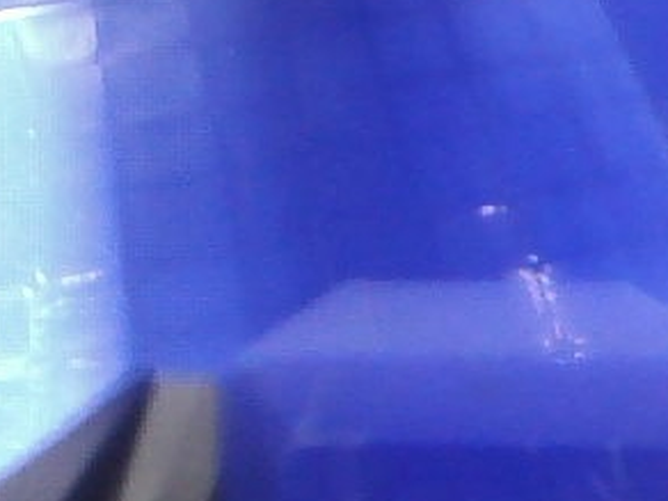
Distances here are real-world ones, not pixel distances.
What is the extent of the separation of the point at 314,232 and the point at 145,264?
0.055 metres

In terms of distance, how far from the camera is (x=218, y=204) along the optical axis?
0.387m

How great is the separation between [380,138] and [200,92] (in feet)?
0.225

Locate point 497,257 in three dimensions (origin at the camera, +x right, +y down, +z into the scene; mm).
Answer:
(54, 2, 370)

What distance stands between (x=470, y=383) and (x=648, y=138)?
329 millimetres

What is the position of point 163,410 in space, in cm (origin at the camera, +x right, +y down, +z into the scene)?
(-1.5, 1.5, 10.6)

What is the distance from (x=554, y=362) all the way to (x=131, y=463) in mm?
38

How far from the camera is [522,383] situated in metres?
0.085

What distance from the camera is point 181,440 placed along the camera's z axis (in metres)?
0.102

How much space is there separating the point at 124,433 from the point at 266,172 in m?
0.295

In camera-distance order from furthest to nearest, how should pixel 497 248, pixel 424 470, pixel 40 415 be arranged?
pixel 497 248 → pixel 40 415 → pixel 424 470

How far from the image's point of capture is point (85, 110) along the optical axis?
41.3 centimetres

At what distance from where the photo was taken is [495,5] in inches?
17.19

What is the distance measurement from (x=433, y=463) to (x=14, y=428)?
28.2cm

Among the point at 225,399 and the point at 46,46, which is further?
the point at 46,46

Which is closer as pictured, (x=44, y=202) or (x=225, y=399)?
(x=225, y=399)

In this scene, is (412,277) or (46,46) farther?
(46,46)

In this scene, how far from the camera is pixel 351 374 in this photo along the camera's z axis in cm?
8.7

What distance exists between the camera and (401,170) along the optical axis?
0.392 meters

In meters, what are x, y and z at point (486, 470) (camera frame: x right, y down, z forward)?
(0.011, 0.016, 0.081)

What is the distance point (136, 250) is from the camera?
37.8 cm

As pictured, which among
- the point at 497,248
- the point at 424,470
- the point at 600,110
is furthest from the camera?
the point at 600,110

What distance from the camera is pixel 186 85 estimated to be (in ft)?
1.370
